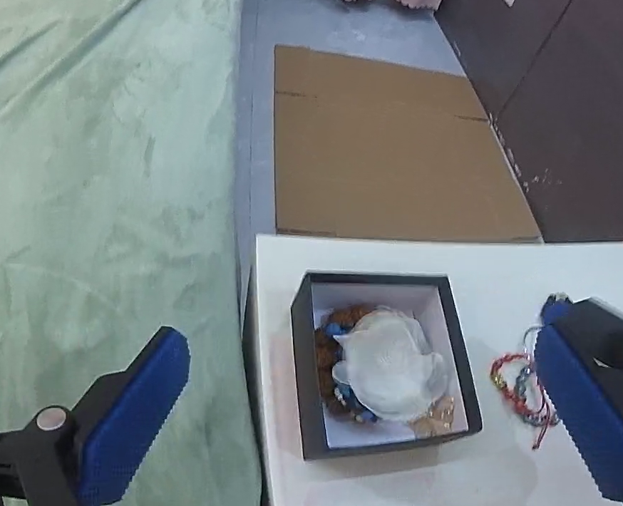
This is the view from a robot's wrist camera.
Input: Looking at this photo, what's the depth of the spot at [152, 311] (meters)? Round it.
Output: 0.31 meters
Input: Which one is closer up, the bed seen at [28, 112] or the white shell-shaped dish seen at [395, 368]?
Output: The white shell-shaped dish
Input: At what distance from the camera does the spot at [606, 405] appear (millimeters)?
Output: 70 millimeters
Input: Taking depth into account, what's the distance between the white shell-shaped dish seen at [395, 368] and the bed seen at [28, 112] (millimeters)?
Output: 424 millimeters
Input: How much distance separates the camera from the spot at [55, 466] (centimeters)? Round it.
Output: 6 centimeters
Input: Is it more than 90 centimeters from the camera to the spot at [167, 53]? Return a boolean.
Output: False
